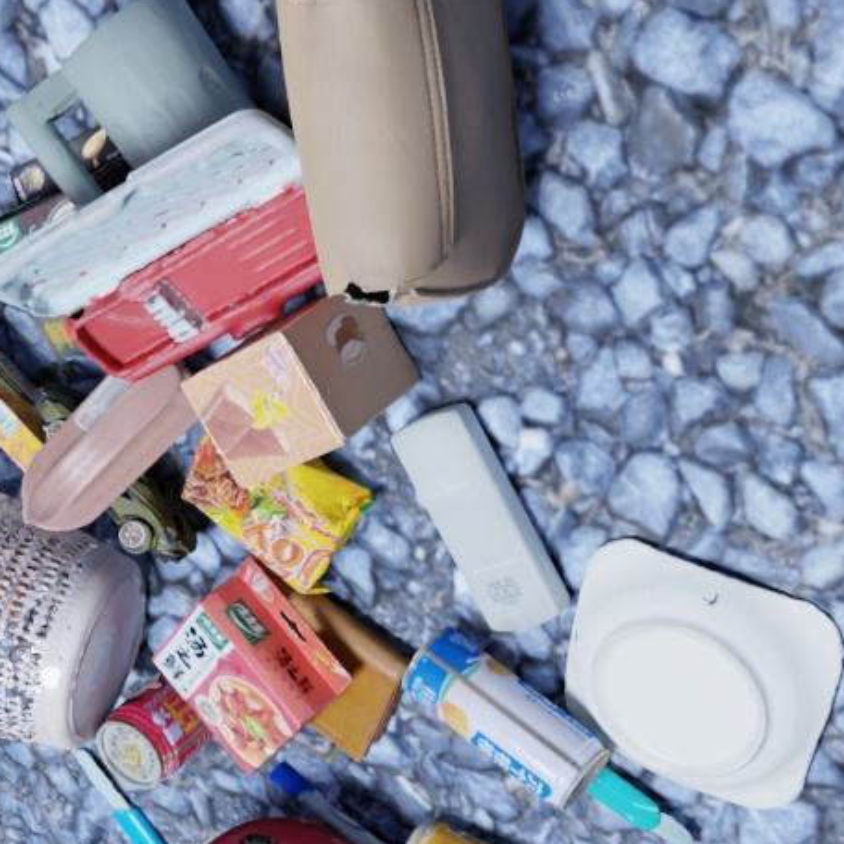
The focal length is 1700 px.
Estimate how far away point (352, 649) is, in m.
1.194
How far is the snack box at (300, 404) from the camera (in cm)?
103.7
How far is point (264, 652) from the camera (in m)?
1.171
